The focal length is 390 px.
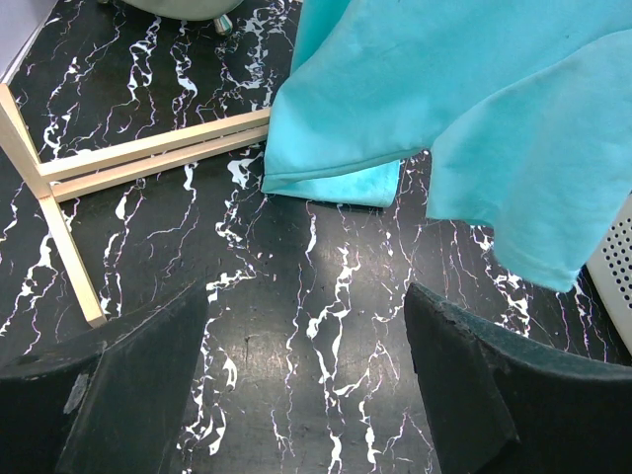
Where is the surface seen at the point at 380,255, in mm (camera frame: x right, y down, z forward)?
(81, 18, 438)

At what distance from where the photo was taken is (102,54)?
0.462 meters

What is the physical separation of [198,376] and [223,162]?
0.231m

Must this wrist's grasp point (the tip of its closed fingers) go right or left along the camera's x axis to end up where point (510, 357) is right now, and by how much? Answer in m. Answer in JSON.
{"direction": "right", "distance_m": 0.041}

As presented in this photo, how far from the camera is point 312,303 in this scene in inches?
15.47

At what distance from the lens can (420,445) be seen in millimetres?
358

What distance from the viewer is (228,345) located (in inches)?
13.96

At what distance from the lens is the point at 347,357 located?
1.237 feet

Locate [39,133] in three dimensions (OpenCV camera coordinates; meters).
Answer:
(-0.280, -0.110, 0.397)

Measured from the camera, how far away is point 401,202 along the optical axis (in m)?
0.480

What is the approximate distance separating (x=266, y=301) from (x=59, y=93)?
1.071 ft

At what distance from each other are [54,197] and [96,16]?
28.1 centimetres

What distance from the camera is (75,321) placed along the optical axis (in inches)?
13.01

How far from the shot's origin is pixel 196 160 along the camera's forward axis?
1.409ft

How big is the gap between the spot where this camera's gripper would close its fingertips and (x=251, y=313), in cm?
23.5

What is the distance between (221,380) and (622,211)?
49.3cm

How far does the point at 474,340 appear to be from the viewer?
0.287ft

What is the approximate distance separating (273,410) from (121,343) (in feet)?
0.935

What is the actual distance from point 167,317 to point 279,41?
0.539 meters

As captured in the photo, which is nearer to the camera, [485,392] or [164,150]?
[485,392]

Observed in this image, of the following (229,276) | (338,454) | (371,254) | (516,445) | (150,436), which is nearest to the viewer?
(516,445)

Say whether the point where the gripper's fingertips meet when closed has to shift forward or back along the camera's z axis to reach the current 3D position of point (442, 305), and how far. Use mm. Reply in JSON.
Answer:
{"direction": "back", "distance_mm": 36}

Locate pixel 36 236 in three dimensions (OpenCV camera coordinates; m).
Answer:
(-0.251, -0.003, 0.352)

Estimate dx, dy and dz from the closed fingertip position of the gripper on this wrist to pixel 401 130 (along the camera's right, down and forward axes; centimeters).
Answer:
(7.5, -10.5, 15.8)

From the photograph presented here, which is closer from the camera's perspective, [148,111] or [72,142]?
[72,142]

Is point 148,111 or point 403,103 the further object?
point 148,111

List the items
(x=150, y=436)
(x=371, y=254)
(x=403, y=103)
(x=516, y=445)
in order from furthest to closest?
(x=371, y=254) → (x=403, y=103) → (x=150, y=436) → (x=516, y=445)
